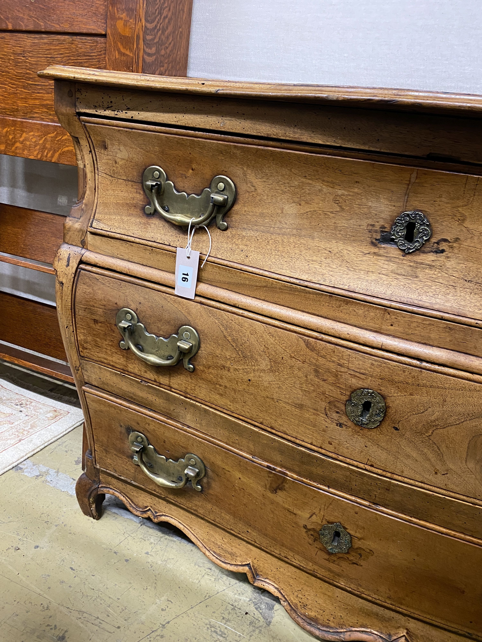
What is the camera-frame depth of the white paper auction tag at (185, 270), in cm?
81.7
